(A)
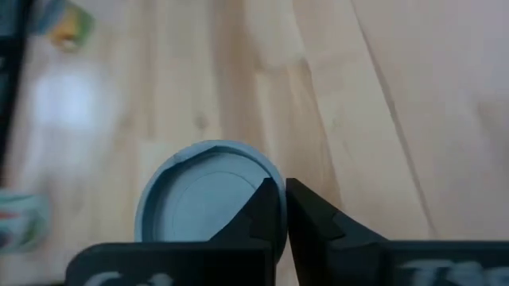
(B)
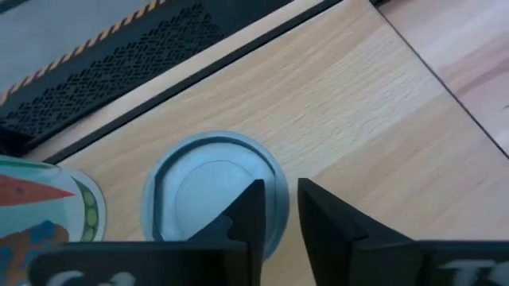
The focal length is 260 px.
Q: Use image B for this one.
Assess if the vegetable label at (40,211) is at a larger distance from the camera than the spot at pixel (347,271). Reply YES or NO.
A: YES
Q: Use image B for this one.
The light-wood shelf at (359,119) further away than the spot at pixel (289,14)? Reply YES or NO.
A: NO
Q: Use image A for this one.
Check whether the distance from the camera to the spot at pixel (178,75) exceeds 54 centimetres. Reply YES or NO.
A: NO
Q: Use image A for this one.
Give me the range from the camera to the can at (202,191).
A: Around 11.5 centimetres.
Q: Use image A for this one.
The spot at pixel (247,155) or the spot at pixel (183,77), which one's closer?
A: It's the spot at pixel (247,155).
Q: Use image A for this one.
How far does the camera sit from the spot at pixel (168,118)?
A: It's 24.4 centimetres away.
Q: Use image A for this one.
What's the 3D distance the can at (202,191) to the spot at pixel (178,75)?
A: About 17.3 centimetres.
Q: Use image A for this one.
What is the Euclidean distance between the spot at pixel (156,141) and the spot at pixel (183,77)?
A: I'd say 6.7 centimetres.
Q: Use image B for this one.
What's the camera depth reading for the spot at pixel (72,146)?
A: Estimated at 17.9 centimetres.
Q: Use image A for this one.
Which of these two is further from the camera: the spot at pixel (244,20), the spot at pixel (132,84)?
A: It's the spot at pixel (132,84).
